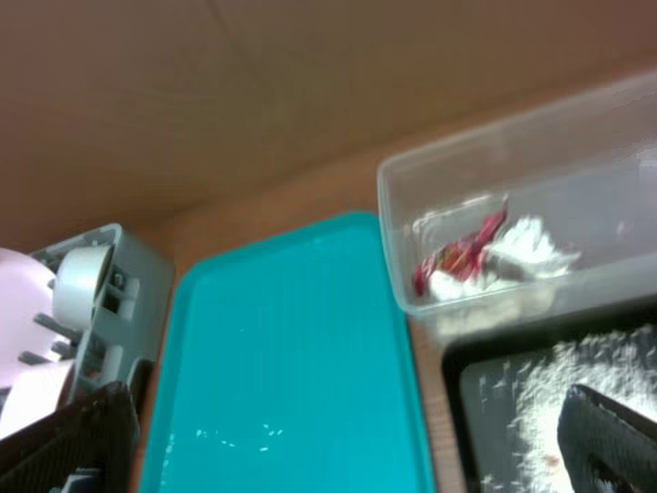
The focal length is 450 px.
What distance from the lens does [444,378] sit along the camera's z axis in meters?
0.40

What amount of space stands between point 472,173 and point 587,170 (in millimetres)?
126

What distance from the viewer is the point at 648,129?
44.2 centimetres

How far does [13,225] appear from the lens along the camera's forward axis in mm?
758

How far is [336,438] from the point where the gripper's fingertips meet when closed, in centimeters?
36.2

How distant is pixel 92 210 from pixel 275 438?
0.50 meters

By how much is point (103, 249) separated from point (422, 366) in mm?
411

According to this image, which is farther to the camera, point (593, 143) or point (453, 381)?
point (593, 143)

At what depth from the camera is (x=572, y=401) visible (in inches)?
3.48

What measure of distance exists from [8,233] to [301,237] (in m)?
0.55

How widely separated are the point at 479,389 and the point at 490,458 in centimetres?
5.7

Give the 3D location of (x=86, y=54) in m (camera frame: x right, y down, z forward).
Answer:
(-0.276, -0.220, 0.514)

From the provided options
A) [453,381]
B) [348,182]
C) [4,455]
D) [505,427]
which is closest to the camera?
[4,455]

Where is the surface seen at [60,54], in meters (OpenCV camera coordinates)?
(-0.305, -0.220, 0.513)

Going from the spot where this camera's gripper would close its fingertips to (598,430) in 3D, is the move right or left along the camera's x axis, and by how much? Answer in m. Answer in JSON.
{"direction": "right", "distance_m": 0.046}

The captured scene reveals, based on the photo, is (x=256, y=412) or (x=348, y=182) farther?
(x=348, y=182)

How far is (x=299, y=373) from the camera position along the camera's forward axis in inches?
18.96

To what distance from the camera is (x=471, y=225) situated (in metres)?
0.49

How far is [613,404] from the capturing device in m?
0.08

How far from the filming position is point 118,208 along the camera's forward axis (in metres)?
0.73

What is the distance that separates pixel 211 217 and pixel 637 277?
22.30 inches

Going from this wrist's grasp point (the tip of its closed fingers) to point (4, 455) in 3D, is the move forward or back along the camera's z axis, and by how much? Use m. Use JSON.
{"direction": "back", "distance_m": 0.030}

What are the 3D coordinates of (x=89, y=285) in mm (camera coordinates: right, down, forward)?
(-279, 46, 529)

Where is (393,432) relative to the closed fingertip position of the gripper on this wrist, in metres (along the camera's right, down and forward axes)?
(0.057, 0.136, 0.312)

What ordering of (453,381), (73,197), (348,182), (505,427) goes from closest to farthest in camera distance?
(505,427)
(453,381)
(348,182)
(73,197)

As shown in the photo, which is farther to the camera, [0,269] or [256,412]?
[0,269]

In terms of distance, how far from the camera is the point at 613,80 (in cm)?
54.1
